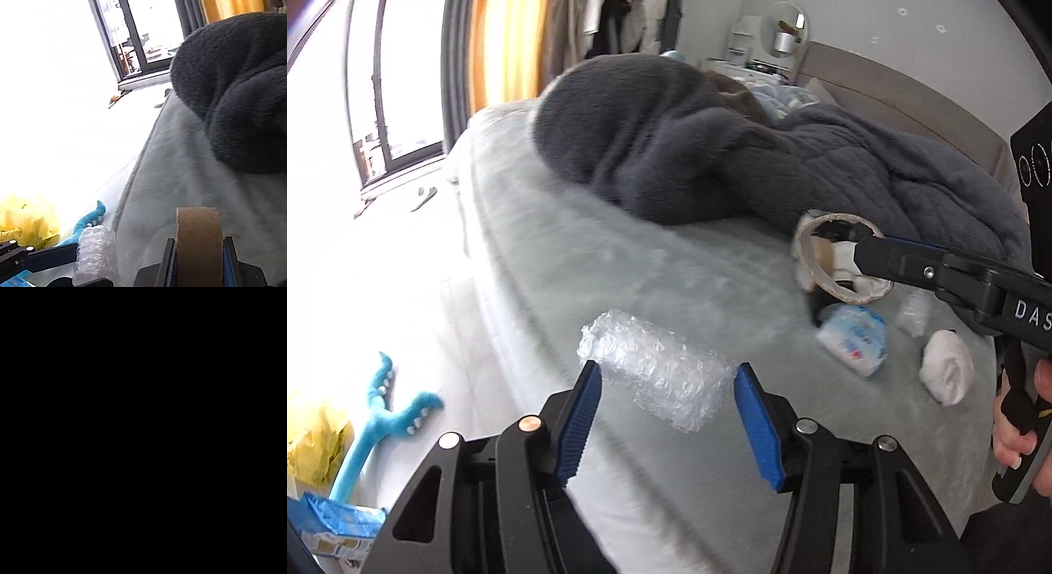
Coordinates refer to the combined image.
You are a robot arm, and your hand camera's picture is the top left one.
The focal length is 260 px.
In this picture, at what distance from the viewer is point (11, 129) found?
121.4cm

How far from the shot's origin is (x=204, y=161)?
13.17 inches

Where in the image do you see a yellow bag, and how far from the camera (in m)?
(20, 220), 0.940 m

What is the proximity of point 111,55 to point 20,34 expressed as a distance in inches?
42.70

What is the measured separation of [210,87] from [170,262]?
27.2 cm

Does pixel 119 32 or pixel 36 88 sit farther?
pixel 119 32

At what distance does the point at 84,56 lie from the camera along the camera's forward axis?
6.357ft

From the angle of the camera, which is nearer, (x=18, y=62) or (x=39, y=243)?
(x=39, y=243)

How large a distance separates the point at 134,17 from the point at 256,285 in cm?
238.5

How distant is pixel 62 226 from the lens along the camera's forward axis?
41.66 inches

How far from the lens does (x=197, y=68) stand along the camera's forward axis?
1.085 feet

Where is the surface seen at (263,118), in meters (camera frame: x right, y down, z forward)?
(0.114, -0.026, 0.230)

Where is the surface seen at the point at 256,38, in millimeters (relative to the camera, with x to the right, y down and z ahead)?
(129, -132, 277)

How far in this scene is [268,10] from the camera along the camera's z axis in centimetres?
148.9

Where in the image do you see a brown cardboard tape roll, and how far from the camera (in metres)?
(199, 252), 0.103 metres

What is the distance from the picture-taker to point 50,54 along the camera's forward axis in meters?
1.563

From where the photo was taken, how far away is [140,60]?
233.2cm

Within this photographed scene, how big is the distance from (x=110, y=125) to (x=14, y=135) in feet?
2.357

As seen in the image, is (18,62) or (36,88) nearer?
(18,62)
